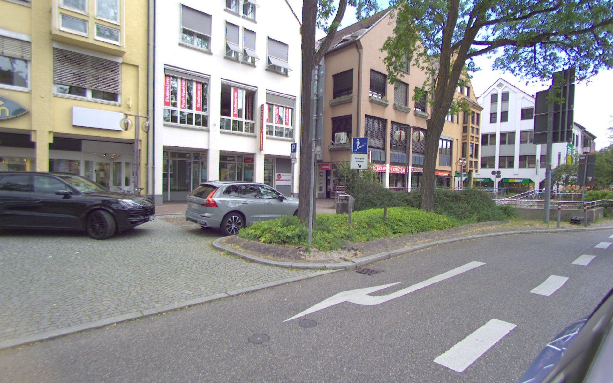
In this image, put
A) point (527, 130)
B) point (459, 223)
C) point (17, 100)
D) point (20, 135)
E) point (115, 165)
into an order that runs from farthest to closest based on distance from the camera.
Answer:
point (527, 130)
point (115, 165)
point (20, 135)
point (17, 100)
point (459, 223)

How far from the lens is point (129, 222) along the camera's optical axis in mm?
8690

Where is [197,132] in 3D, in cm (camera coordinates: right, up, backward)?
(-580, 294, -1760)

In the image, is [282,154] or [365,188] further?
[282,154]

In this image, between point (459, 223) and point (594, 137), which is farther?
point (594, 137)

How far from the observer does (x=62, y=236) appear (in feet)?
27.8

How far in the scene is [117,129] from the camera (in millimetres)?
14929

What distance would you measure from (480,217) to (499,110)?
138ft

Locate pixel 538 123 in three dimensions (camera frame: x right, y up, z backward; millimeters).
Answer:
(10593, 2767, -14244)

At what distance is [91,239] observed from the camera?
8284 millimetres

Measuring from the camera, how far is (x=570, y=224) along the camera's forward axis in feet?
42.5

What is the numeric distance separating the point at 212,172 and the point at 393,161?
14697 mm

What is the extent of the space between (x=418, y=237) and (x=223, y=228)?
560 centimetres

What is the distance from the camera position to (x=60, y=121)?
44.8 ft

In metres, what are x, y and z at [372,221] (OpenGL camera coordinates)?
(2.00, -0.91, -9.00)

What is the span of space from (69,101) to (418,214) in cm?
1508

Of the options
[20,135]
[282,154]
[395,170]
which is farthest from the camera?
[395,170]

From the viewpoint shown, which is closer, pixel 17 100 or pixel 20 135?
pixel 17 100

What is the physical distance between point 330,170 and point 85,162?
1788 centimetres

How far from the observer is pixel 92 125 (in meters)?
14.3

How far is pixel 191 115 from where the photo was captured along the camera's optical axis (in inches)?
718

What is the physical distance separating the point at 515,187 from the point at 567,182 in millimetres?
15427

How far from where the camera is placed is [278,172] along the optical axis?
24318 millimetres
